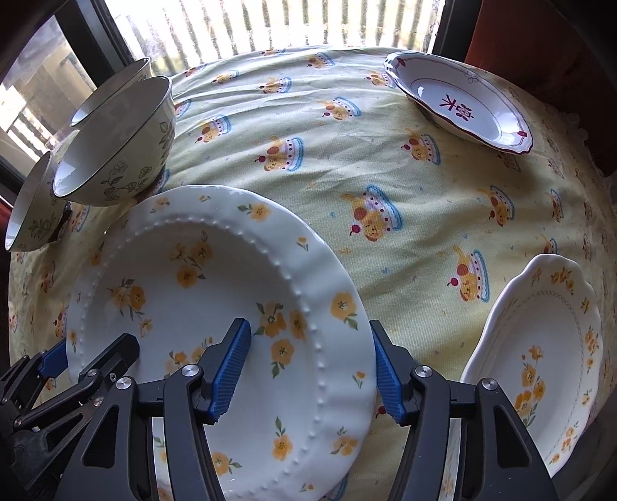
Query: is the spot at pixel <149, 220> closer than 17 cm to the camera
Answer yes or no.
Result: yes
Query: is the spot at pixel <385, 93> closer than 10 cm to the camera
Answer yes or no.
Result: no
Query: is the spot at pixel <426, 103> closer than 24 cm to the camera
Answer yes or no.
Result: yes
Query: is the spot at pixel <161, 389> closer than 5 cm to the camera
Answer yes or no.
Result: no
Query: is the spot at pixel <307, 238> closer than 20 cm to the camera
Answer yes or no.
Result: yes
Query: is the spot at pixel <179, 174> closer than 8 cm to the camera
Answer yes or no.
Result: no
